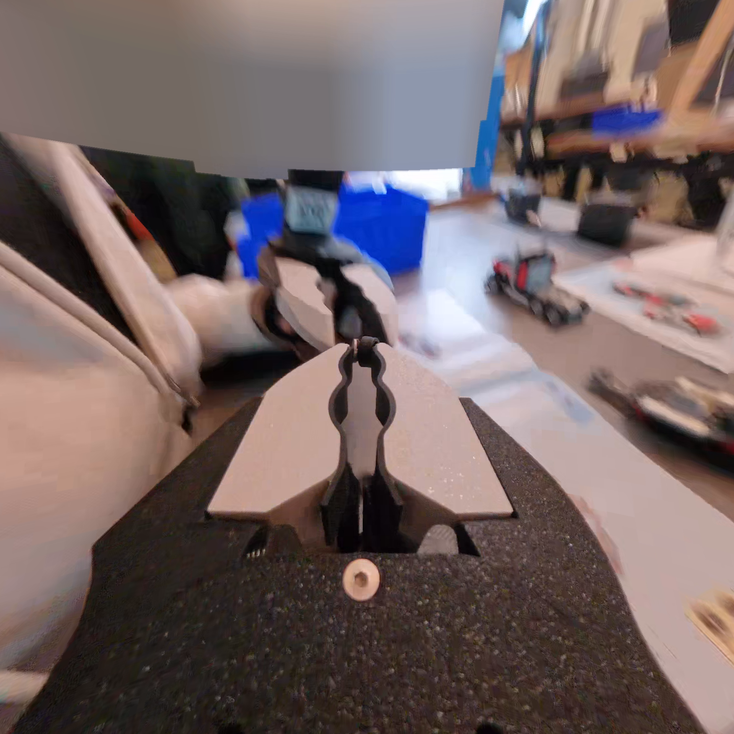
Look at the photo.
**Question:** Any idea how far the finished truck seen at (536, 294) is from the small wheel seen at (364, 342), in m?
**Answer:** 0.310 metres

**Question:** Can you tell how far the surface at (253, 254) is from the camera, in m?
**Answer:** 0.426 metres

**Question:** How far into the scene is the small wheel seen at (364, 342), counting from the camera, in m?
**Answer:** 0.135 metres

**Question:** What distance is there between the surface at (616, 462) and the surface at (13, 345), in m?
**Answer:** 0.343 metres

